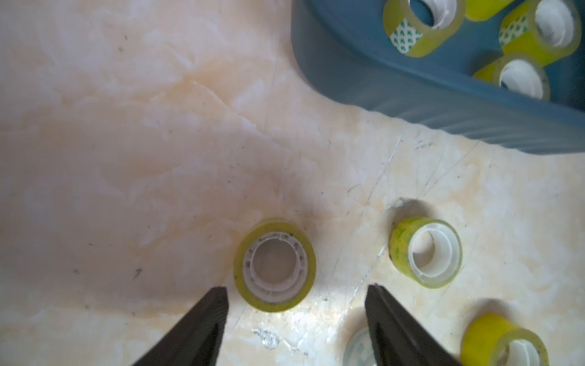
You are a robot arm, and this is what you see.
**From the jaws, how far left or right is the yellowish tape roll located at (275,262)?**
left 0.013 meters

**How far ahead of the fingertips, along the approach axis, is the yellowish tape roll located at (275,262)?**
roughly 0.031 meters

